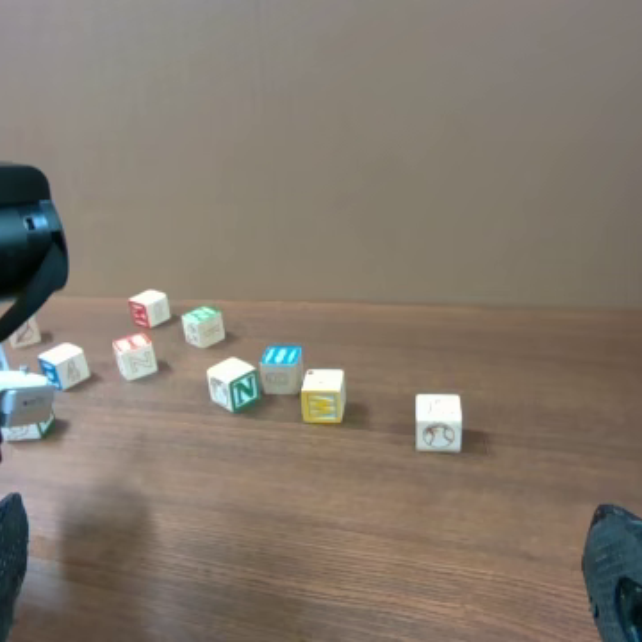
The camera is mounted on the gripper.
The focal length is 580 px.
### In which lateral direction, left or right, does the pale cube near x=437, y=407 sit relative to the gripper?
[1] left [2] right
[2] right

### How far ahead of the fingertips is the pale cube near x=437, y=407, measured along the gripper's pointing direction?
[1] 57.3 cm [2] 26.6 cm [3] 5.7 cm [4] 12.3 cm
[2] 26.6 cm

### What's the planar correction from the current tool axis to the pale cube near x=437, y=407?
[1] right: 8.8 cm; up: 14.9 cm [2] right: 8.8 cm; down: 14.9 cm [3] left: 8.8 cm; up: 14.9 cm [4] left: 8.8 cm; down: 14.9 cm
[2] right: 8.8 cm; down: 14.9 cm

